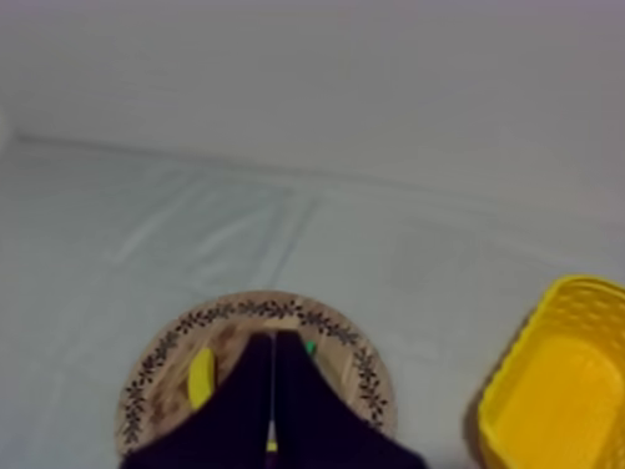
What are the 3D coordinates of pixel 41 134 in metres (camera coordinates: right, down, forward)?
(-0.533, -0.200, 0.837)

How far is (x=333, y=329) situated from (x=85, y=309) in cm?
33.2

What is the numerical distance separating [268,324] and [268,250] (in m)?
0.11

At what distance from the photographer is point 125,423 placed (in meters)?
0.49

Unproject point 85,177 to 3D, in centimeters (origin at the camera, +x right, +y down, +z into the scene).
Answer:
(-38.2, -9.6, 75.1)

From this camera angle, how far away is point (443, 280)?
1.851 ft

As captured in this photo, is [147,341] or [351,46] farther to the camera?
[147,341]

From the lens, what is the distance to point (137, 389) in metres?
0.52

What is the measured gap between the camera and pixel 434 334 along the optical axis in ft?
1.72

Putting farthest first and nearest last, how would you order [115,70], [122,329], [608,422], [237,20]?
1. [115,70]
2. [122,329]
3. [237,20]
4. [608,422]

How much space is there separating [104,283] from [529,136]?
578 mm

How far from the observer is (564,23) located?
0.40 meters

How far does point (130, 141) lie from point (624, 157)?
742 millimetres

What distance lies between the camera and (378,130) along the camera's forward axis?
60.0cm

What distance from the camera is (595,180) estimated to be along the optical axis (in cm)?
53.8

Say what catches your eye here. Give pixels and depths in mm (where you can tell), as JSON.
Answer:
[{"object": "pear", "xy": [308, 346]}, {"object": "board", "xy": [154, 376], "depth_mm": 524}]

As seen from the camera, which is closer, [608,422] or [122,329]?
[608,422]

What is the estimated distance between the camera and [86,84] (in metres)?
0.69
